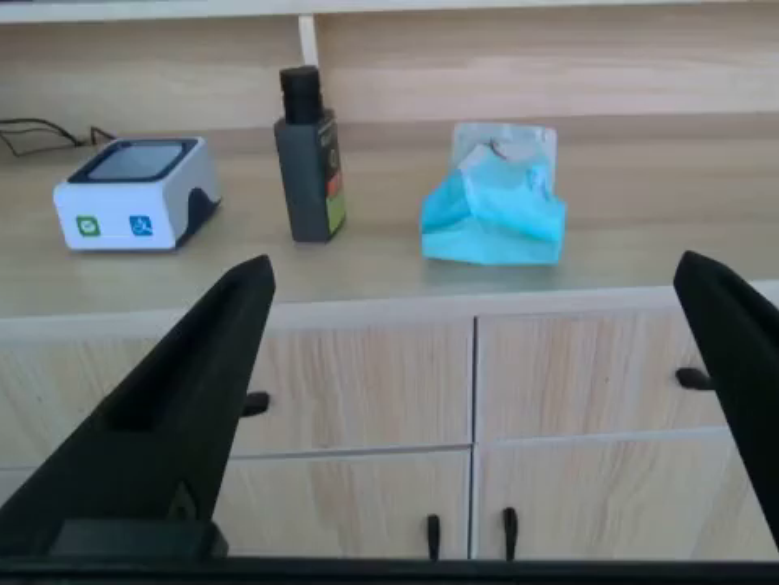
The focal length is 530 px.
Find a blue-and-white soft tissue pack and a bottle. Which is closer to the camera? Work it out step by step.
Blue-and-white soft tissue pack: at (494, 210), depth ≈ 37.2 cm
Bottle: at (305, 127), depth ≈ 41.1 cm
Compare the depths: 37.2 < 41.1
Closer: blue-and-white soft tissue pack
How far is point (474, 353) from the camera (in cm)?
40.9
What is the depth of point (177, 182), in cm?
44.9
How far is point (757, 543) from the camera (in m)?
0.62
